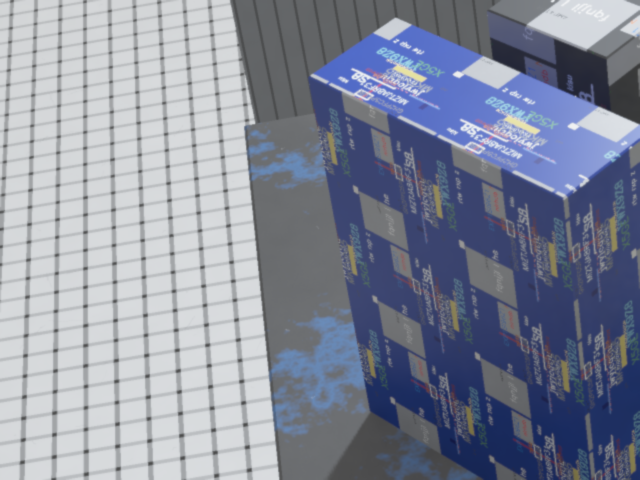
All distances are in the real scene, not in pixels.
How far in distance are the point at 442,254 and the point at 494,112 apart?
0.075m

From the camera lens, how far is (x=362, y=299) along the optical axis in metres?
1.056

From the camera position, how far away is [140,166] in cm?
273.9

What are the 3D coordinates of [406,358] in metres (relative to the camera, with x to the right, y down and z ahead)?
(0.041, 0.057, 1.055)

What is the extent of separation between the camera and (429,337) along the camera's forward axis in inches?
40.48

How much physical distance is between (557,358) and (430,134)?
0.370 ft

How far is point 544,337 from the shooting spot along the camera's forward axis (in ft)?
3.134

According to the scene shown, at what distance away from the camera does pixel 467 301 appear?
98.6 centimetres

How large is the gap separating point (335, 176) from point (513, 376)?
0.401ft

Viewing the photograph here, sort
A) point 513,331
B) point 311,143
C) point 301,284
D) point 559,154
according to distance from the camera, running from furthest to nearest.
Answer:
point 311,143
point 301,284
point 513,331
point 559,154

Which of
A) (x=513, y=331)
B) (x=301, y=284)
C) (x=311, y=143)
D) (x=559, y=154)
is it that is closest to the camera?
(x=559, y=154)

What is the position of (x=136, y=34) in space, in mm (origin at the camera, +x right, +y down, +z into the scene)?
(-247, -276, 2972)

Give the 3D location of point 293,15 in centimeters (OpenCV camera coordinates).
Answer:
(-2.0, -16.6, 163.3)

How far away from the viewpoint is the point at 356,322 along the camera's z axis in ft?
3.518

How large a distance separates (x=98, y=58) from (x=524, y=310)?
2040 millimetres

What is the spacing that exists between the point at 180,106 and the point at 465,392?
5.997 ft

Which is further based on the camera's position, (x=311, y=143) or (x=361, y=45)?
(x=311, y=143)

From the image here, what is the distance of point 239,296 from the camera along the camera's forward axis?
251.6cm

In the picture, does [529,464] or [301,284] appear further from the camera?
[301,284]

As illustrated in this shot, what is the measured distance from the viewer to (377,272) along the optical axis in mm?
1031

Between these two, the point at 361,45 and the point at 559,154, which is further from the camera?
the point at 361,45

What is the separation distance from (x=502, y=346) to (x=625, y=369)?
0.055m

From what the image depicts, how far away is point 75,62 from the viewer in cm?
294.2
